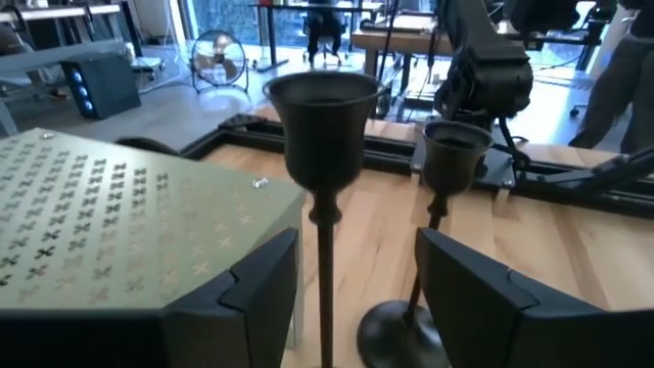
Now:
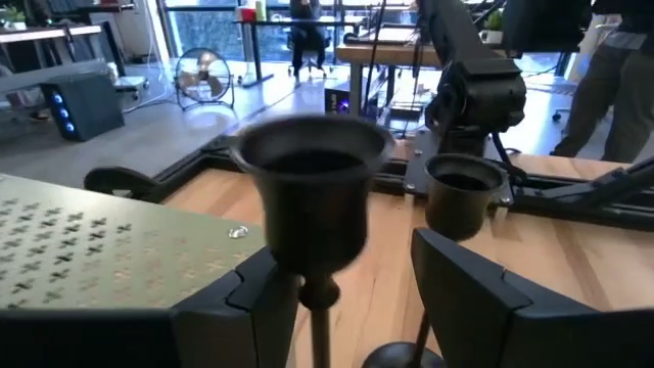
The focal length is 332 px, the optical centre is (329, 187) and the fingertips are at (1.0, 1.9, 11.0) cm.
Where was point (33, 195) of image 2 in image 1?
[81, 149]
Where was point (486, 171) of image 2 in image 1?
[478, 136]
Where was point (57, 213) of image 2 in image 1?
[104, 163]
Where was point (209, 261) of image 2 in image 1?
[236, 203]
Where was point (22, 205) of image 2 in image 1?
[74, 156]
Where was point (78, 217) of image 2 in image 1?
[122, 167]
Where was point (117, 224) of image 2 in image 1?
[156, 173]
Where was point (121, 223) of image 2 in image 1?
[159, 173]
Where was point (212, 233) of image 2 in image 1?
[237, 183]
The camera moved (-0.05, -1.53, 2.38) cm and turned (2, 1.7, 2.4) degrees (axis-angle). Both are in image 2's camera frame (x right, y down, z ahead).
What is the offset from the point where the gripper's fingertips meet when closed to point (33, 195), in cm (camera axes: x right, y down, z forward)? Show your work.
Same point in image 1: (81, 149)
Lens distortion: small
Without the rotation = (81, 149) rotated by (-2, -1.7, -2.4) degrees = (65, 171)
Disparity in x = 65 − 33 = 32 px
Pixels from centre = 65 − 329 = -264 px
Depth = (focal length × move right − pixels from centre × move ahead) ÷ disparity = (332 × (-0.05) − (-264) × 2.38) ÷ 32 = (-16.6 − (-628.32)) ÷ 32 = 611.72 ÷ 32 = 19.1 cm
Right of the camera ≈ -17.3 cm
Down from the camera ≈ 0.5 cm
Offset = (right, down, depth) − fingertips = (-17.3, 0.5, 19.1) − (1.0, 1.9, 11.0) = (-18.3, -1.4, 8.1) cm
Between the fingers? no
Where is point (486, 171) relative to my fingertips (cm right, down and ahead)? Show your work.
Same point in image 1: (478, 136)
Lens distortion: small
Without the rotation = (478, 136) rotated by (-2, -1.7, -2.4) degrees = (464, 142)
Disparity in y = 142 − 171 = -29 px
Pixels from centre = 142 − 187 = -45 px
Depth = (focal length × move down − pixels from centre × move ahead) ÷ disparity = (332 × (-1.53) − (-45) × 2.38) ÷ (-29) = (-507.96 − (-107.1)) ÷ (-29) = -400.86 ÷ (-29) = 13.8 cm
Right of the camera = (x − centre x) × depth ÷ focal length = (486 − 329) × 13.8 ÷ 332 = 6.5 cm
Down from the camera = (y − centre y) × depth ÷ focal length = (171 − 187) × 13.8 ÷ 332 = -0.7 cm
Offset = (right, down, depth) − fingertips = (6.5, -0.7, 13.8) − (1.0, 1.9, 11.0) = (5.5, -2.6, 2.8) cm
Between the fingers? no
